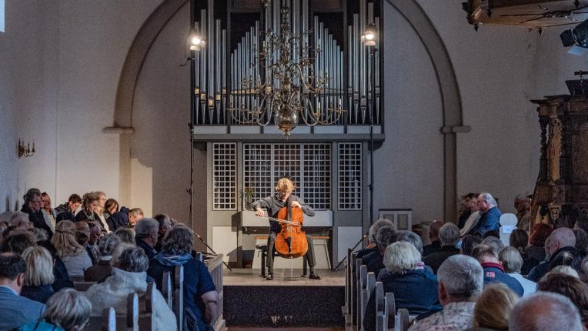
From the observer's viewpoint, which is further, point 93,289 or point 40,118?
point 40,118

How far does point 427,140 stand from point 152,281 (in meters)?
10.00

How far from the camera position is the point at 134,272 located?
520 centimetres

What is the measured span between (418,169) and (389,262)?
920cm

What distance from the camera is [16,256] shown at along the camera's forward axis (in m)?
4.15

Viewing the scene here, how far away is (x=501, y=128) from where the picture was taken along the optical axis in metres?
14.1

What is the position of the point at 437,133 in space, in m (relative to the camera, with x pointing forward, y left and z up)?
(14.39, -2.39, 0.53)

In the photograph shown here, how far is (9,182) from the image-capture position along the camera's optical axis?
38.1ft

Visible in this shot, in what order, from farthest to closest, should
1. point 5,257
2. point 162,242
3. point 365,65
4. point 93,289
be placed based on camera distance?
point 365,65, point 162,242, point 93,289, point 5,257

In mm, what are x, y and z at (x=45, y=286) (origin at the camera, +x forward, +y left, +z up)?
(4571, 1337, -653)

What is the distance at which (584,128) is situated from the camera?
27.7ft

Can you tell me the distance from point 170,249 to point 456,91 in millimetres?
9110

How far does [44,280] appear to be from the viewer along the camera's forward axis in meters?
4.55

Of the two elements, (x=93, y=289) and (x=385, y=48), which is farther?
(x=385, y=48)

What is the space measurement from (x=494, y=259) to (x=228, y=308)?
5143 millimetres

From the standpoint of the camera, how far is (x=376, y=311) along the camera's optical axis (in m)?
4.95

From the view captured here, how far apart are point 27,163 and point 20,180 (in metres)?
0.42

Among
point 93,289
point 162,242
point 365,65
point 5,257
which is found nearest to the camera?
point 5,257

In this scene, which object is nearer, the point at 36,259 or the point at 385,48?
the point at 36,259

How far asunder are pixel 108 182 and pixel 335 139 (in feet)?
12.9

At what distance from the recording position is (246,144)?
1304 cm

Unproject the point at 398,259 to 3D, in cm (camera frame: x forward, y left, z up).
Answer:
(524, -63, -57)

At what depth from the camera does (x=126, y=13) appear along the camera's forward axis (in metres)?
14.1
